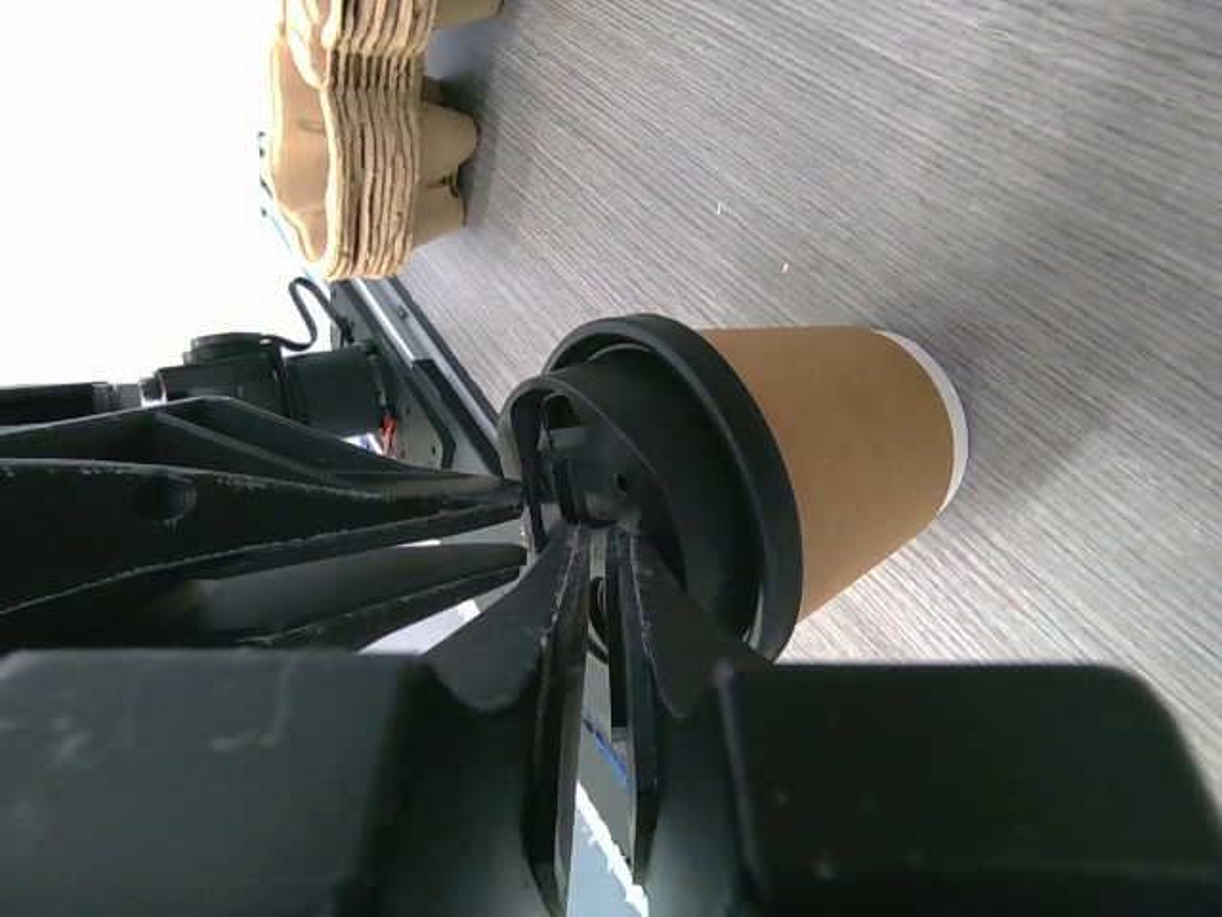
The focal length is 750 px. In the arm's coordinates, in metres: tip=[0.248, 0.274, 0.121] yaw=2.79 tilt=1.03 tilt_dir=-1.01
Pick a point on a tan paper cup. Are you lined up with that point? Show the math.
Tan paper cup: at (860, 405)
Spot straight below the gripper: (607, 545)
Error right in the picture ~ 0.019 m
Error up in the picture ~ 0.025 m
Picture right, in the arm's axes = (cos(yaw), sin(yaw)) = (cos(2.79), sin(2.79)) = (-0.939, 0.344)
Picture up, in the arm's axes = (-sin(yaw), cos(yaw)) = (-0.344, -0.939)
Move = error right * picture right + error up * picture up = 0.019 * (-0.939, 0.344) + 0.025 * (-0.344, -0.939) = (-0.026, -0.017) m
Target = tip + move = (0.248, 0.274) + (-0.026, -0.017) = (0.222, 0.257) m
Length of the move = sqrt((-0.026)**2 + (-0.017)**2) = 0.031 m
Lined up (within 0.02 m)? 0.031 >= 0.02, so no
